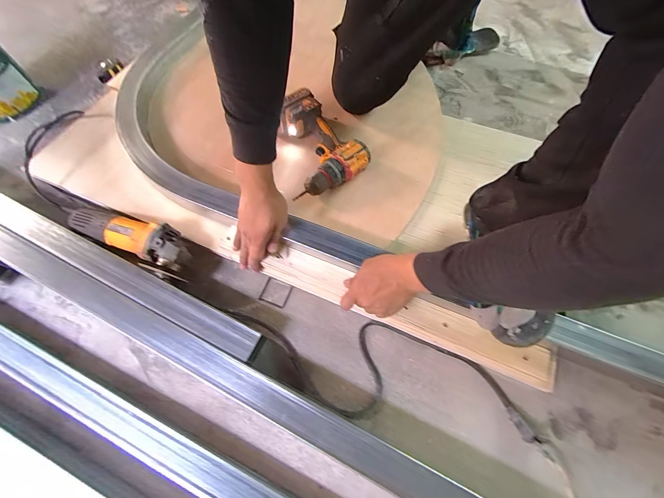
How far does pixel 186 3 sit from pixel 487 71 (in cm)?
95.4

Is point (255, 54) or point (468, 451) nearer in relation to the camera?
point (255, 54)

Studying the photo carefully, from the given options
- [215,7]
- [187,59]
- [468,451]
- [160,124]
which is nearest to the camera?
[215,7]

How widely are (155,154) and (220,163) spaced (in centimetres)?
13.1

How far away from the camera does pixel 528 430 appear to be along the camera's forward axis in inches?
16.91

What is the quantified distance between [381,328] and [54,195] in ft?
2.429

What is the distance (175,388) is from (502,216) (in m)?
0.575

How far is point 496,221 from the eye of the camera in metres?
0.423

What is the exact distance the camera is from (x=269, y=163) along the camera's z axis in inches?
17.40

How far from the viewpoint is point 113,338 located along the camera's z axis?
50.5 centimetres

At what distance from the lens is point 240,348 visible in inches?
18.03

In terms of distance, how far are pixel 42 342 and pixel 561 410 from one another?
86.9 centimetres

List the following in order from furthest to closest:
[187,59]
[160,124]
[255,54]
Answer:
[187,59], [160,124], [255,54]

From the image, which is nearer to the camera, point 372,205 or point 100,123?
point 372,205

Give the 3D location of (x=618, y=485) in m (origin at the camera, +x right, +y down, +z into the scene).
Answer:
(0.412, 0.340, 0.414)

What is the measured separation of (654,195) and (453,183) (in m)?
0.505

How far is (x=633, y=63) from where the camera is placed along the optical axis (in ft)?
0.695

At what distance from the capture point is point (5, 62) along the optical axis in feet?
2.178

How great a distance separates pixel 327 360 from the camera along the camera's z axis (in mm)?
498

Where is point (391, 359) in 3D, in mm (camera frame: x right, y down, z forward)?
(103, 191, 498)

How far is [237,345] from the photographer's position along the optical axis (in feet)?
1.513

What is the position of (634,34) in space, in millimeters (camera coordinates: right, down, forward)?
(220, -155, 209)

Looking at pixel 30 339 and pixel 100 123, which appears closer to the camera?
pixel 30 339
